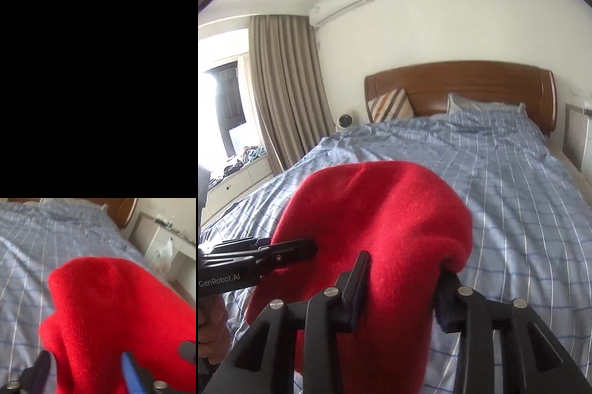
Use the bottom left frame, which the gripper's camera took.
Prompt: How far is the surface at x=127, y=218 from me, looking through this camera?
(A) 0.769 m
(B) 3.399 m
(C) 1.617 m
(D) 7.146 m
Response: C

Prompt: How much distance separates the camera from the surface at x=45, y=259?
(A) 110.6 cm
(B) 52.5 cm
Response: B

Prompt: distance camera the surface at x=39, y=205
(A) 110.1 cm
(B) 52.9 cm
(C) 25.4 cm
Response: A

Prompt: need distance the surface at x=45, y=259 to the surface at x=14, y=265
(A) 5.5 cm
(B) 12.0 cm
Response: B

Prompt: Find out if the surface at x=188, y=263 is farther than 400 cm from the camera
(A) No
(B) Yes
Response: A

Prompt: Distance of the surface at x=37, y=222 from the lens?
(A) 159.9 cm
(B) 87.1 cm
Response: B

